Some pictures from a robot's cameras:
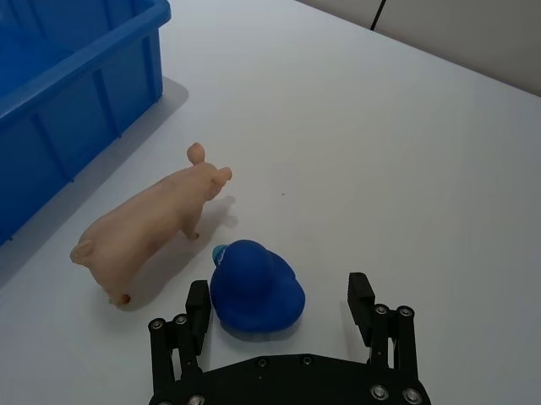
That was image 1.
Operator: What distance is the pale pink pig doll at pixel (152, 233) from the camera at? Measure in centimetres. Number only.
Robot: 15.9
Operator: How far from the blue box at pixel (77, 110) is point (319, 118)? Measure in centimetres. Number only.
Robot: 19.4
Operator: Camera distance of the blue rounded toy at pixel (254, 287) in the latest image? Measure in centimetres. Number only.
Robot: 15.7
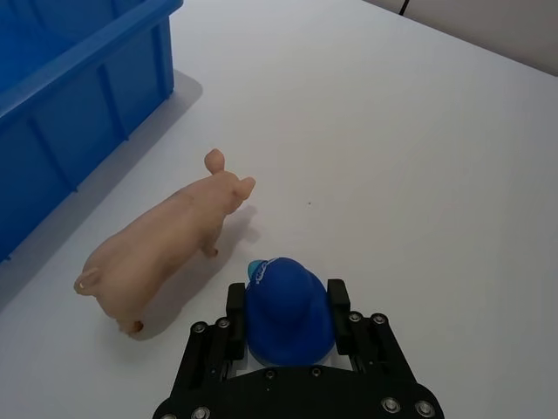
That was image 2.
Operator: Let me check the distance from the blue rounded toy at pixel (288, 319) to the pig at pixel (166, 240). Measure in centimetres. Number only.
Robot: 6.1
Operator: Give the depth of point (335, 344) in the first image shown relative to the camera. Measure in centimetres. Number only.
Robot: 18.7
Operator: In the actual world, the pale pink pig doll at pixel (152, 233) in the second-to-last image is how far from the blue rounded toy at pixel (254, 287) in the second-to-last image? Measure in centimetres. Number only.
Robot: 5.5
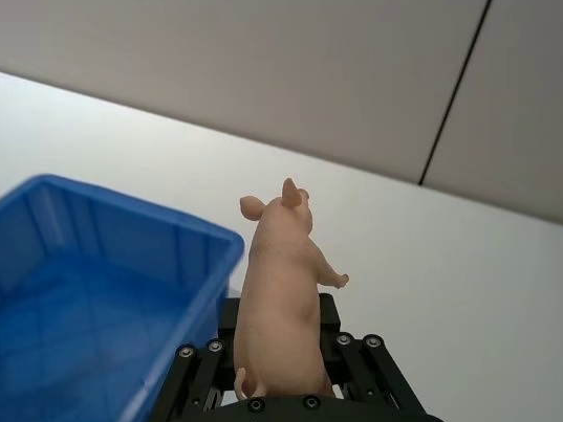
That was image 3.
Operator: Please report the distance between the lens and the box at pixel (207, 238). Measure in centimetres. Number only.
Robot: 28.8
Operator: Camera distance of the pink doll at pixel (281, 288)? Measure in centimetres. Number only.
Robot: 14.8
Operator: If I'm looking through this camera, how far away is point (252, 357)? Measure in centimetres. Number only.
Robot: 13.6
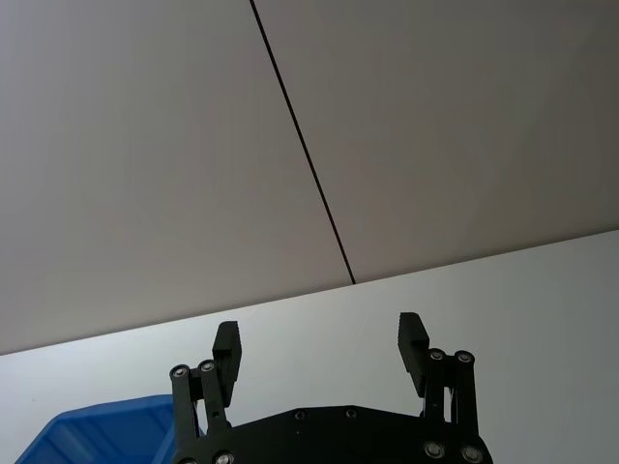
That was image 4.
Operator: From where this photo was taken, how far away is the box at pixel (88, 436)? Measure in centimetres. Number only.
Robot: 40.5
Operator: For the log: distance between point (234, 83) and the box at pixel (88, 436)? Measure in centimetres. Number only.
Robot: 43.3
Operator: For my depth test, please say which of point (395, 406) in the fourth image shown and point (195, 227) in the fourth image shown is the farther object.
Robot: point (195, 227) in the fourth image shown
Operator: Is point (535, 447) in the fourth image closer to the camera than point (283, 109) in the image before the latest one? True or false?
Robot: True
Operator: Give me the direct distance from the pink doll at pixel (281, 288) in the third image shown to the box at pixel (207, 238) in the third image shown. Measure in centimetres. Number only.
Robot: 15.0
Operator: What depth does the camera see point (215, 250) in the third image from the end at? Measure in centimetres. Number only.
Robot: 18.8
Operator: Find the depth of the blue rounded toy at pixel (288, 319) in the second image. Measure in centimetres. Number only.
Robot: 14.6
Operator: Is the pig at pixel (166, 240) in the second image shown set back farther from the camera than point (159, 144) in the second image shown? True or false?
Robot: False
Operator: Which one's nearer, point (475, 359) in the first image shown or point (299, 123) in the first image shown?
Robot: point (475, 359) in the first image shown
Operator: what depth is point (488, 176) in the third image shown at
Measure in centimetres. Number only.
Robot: 46.7
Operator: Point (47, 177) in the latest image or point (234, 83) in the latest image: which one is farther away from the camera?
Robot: point (47, 177) in the latest image
